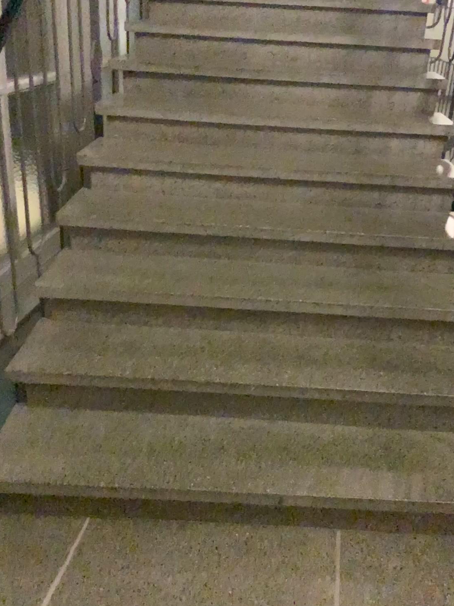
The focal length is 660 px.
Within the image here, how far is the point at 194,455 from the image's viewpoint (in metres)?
2.00

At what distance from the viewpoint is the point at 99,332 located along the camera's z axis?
2.27m

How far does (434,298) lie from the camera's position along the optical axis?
2.35 metres

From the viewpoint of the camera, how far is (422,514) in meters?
1.93

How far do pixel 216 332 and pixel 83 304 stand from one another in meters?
0.54

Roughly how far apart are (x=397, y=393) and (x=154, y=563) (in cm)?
92

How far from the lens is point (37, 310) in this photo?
241 centimetres

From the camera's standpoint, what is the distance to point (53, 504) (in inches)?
77.5

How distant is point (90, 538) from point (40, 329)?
2.53 ft

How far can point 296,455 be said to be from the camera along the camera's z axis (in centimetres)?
202

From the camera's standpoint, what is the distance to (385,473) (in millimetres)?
1963

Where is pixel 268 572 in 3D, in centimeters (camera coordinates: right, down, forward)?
(11, 72, 179)

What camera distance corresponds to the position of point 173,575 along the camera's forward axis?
1767 millimetres

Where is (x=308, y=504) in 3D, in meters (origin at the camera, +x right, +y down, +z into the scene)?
(0.24, 0.59, 1.94)

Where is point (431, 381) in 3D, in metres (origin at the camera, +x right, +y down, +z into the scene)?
(0.68, 0.26, 2.17)

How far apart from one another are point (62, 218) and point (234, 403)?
101cm

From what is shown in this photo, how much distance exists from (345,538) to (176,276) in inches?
41.0
